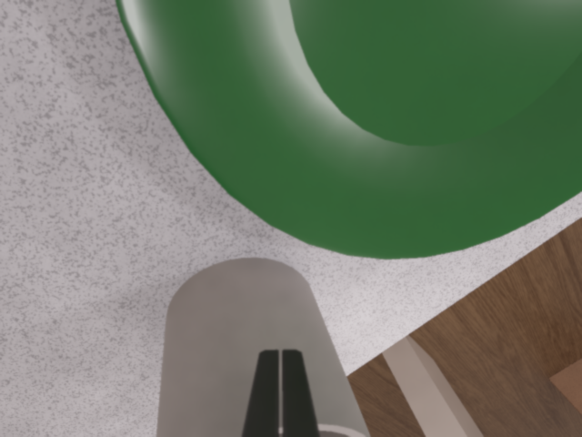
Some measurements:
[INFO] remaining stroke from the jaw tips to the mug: 0.8 inches.
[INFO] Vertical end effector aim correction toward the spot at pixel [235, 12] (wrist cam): Up.
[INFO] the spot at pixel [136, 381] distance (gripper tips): 5.3 inches.
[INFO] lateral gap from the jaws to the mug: Left by 0.7 inches.
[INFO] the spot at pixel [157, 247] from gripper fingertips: 3.2 inches.
